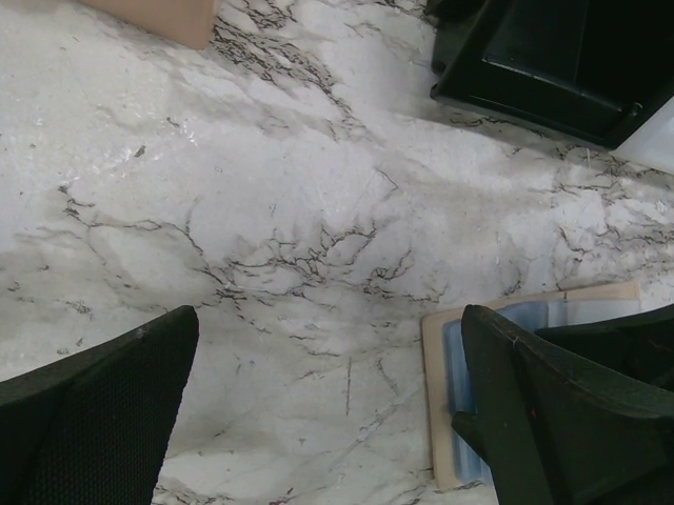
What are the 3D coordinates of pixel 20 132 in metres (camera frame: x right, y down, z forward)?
(-0.132, -0.050, 0.194)

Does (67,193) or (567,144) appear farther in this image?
(567,144)

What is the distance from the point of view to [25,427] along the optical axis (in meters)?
0.07

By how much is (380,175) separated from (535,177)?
104 millimetres

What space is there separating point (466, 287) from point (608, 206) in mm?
121

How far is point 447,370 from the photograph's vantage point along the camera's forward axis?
26.4 centimetres

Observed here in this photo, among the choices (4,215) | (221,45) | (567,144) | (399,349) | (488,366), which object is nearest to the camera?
(488,366)

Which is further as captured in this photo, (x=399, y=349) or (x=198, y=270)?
(x=399, y=349)

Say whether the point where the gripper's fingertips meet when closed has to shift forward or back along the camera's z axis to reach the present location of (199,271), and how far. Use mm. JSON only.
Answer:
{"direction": "forward", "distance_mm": 71}

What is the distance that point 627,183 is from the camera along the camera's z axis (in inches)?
11.86

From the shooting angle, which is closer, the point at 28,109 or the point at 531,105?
the point at 28,109

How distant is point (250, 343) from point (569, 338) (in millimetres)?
174

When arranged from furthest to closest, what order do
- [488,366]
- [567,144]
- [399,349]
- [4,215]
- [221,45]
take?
[567,144] > [399,349] > [221,45] > [4,215] > [488,366]

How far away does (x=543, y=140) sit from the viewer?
27.7 cm

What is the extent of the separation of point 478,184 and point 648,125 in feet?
0.31

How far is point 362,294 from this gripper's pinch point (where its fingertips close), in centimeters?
9.9

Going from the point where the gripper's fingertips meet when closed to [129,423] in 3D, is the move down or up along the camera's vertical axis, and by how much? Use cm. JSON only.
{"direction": "down", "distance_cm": 1.8}

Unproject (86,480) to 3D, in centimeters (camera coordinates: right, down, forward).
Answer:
(-4.7, 4.3, 8.7)

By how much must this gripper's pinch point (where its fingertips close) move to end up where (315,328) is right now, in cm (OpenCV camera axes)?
(-0.9, 2.0, 9.0)

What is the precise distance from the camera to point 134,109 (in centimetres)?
20.7

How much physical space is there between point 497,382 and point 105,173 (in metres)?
0.18

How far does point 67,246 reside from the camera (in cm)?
20.2

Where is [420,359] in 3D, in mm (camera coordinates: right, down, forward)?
(48, 61, 260)

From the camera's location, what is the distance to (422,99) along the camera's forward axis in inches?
9.85

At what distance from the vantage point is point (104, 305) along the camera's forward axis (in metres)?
0.21

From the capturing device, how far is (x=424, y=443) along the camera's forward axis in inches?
10.40

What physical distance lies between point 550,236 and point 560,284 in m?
0.03
